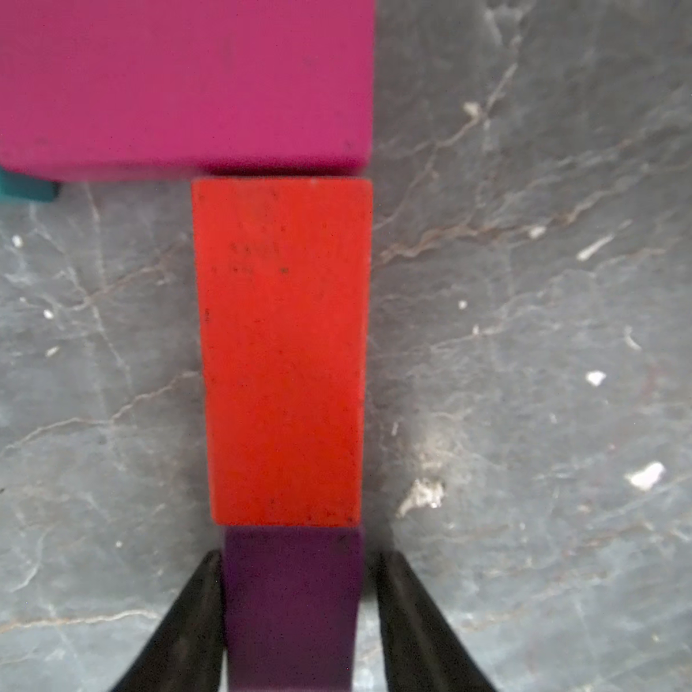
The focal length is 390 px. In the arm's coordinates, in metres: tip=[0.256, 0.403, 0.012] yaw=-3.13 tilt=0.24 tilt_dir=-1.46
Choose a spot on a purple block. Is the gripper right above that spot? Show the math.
Purple block: at (290, 605)
Where the gripper would land: (315, 568)
Error right in the picture ≈ -0.004 m
Error up in the picture ≈ 0.003 m
Picture right, in the arm's axes = (cos(yaw), sin(yaw)) = (cos(-3.13), sin(-3.13)) = (-1.000, -0.012)
Picture up, in the arm's axes = (-sin(yaw), cos(yaw)) = (0.012, -1.000)
Move = error right × picture right + error up × picture up = -0.004 × (-1.000, -0.012) + 0.003 × (0.012, -1.000) = (0.004, -0.003) m
Target = tip + move = (0.256, 0.403) + (0.004, -0.003) = (0.260, 0.400) m
Distance to move = √(0.004² + (-0.003)²) = 0.005 m
Lined up (within 0.02 m)? 0.005 < 0.02, so yes
